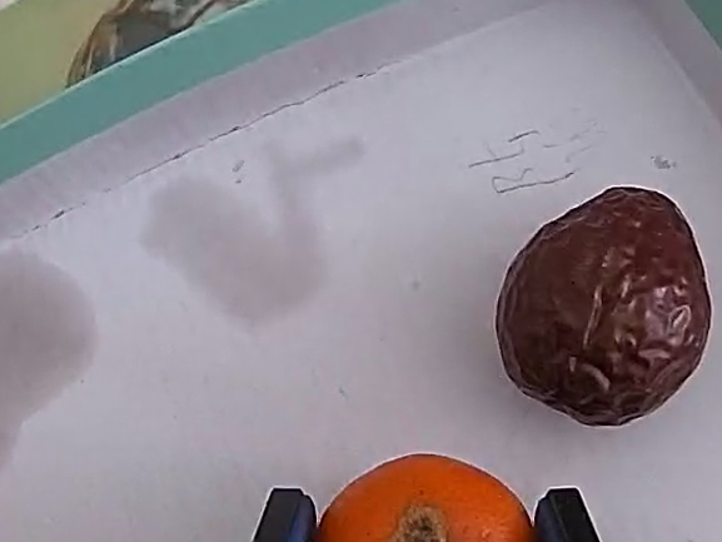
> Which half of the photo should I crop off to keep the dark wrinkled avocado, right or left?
left
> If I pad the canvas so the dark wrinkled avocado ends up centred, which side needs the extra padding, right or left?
right
